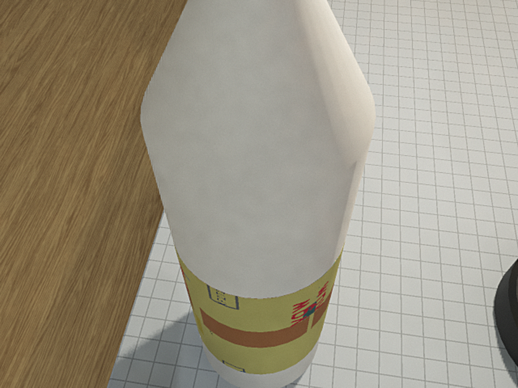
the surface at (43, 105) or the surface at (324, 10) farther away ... surface at (43, 105)
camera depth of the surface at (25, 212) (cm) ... 132
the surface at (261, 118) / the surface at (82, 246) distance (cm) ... 120
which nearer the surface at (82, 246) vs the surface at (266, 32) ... surface at (266, 32)
